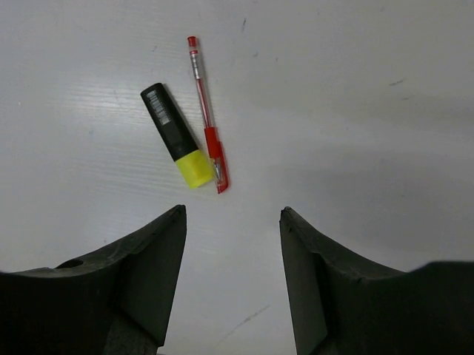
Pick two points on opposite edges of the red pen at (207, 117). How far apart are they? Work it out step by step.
True span: about 14.6 cm
Edge pixels: (190, 37), (224, 190)
Span in the image = sqrt((224 - 190)^2 + (190 - 37)^2) = 157 px
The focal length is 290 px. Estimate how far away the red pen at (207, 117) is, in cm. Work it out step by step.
Depth = focal length * true span / span in the image = 290 * 14.6 / 157 = 27.0 cm
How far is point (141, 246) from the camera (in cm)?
9.1
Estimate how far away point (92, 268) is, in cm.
7.0
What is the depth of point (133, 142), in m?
0.294
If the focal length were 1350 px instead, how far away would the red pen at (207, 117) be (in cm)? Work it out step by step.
Depth = focal length * true span / span in the image = 1350 * 14.6 / 157 = 125.5 cm
